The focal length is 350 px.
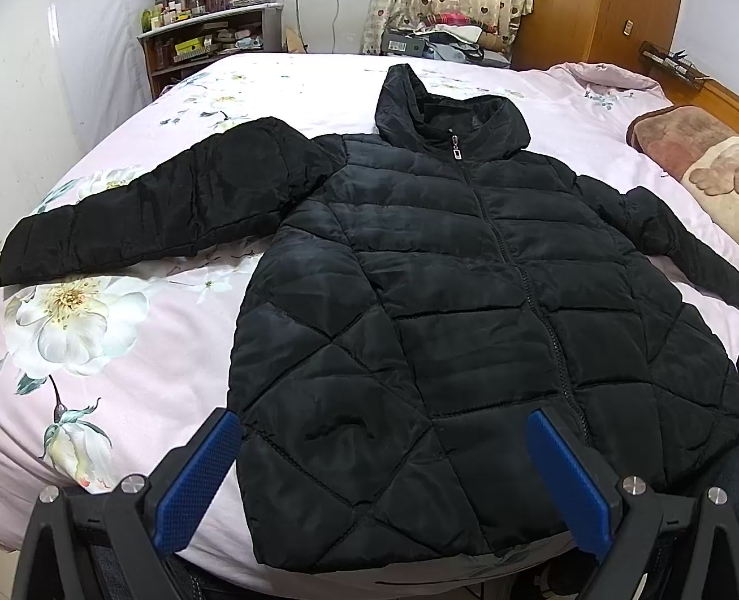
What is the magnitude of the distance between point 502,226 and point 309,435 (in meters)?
0.275

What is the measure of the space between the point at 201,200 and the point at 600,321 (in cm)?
39.7

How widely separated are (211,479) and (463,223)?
312 mm

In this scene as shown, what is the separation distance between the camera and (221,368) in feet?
0.848

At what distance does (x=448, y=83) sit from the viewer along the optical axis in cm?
84.0

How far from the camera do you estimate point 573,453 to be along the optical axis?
0.253 ft

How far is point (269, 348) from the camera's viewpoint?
230 mm

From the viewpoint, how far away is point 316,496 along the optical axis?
17.3 centimetres

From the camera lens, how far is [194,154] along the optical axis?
326mm

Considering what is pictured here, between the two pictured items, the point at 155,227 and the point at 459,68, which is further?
the point at 459,68

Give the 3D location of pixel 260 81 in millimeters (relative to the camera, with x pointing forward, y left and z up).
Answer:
(750, 288, 573)

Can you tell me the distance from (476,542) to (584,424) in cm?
11.1

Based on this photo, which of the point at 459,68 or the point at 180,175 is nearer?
the point at 180,175

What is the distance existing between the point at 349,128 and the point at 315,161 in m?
0.238

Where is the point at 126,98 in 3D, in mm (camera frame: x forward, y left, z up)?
(1179, 1196, 995)

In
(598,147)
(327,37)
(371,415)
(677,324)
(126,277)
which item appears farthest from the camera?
(327,37)

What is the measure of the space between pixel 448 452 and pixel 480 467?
0.023 metres

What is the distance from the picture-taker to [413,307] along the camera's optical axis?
0.858 feet

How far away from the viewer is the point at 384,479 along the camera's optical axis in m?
0.186

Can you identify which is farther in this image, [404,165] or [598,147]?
[598,147]

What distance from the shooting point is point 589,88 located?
3.269 ft

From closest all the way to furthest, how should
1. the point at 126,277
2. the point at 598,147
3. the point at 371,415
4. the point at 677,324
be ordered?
the point at 371,415, the point at 677,324, the point at 126,277, the point at 598,147

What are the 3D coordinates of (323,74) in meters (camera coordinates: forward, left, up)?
(0.823, 0.132, 0.632)
